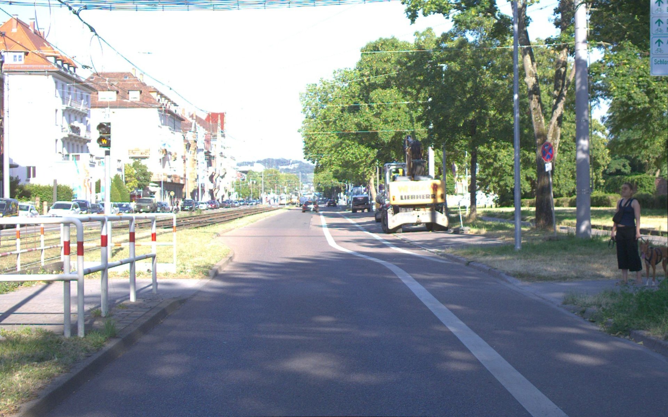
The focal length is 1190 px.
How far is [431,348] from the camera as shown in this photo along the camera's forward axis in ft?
39.7

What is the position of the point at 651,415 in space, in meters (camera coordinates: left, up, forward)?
(-2.28, -1.49, 8.49)

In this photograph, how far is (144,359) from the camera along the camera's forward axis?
10.9 metres

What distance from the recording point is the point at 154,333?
12.8 m

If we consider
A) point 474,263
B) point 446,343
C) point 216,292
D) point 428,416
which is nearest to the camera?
point 428,416

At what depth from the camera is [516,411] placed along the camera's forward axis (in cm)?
861

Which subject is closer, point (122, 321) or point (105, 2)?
point (122, 321)

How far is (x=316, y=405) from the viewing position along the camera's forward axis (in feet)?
28.4

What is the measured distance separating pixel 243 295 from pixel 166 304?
112 inches

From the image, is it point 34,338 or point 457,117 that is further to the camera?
point 457,117

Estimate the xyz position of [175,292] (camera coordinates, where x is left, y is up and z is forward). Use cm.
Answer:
(239, -134, 1821)

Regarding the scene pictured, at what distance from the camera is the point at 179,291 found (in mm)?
18106

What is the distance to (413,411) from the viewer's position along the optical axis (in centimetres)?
862

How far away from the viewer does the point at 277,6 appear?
112 feet

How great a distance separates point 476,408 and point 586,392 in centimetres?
128

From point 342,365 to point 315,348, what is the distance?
1207 millimetres

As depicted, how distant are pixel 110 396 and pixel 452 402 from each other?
8.50ft

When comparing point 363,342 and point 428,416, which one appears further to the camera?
point 363,342

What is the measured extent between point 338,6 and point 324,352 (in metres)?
23.6

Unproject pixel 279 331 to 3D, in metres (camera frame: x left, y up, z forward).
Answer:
(0.58, -1.42, 13.36)

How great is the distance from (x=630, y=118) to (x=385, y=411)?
42521 mm

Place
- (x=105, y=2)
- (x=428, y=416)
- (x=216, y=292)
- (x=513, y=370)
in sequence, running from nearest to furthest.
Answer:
(x=428, y=416), (x=513, y=370), (x=216, y=292), (x=105, y=2)

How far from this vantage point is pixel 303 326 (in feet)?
45.5
